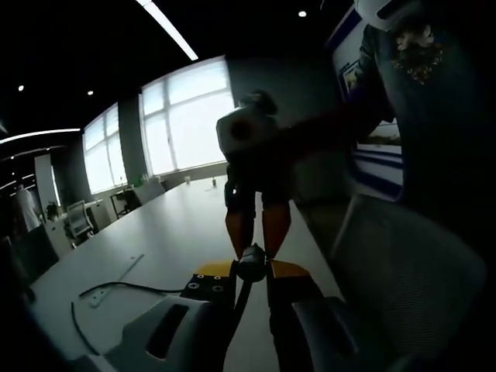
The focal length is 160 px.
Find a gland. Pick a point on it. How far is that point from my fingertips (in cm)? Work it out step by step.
Where the fingertips would meet: pixel (255, 264), depth: about 11.6 cm
Gland: pixel (252, 263), depth: about 10.7 cm
Forward = object depth - fingertip depth = 10.7 - 11.6 = -0.9 cm
Right of the fingertips: about -0.2 cm
Down from the fingertips: about -0.6 cm
Straight-line distance = sqrt(forward^2 + right^2 + down^2) = sqrt((-0.9)^2 + (-0.2)^2 + (-0.6)^2) = 1.1 cm
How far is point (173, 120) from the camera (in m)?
2.46
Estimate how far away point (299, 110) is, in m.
2.14
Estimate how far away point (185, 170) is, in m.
2.59
